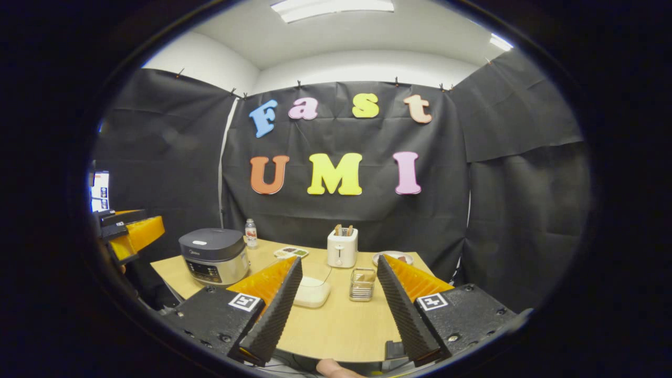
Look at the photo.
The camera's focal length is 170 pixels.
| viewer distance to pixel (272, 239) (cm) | 108.2 |
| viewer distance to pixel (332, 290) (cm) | 50.3 |
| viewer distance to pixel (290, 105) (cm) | 114.3 |
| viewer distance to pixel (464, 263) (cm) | 80.1 |
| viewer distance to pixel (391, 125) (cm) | 104.1 |
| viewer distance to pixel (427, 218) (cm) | 94.0 |
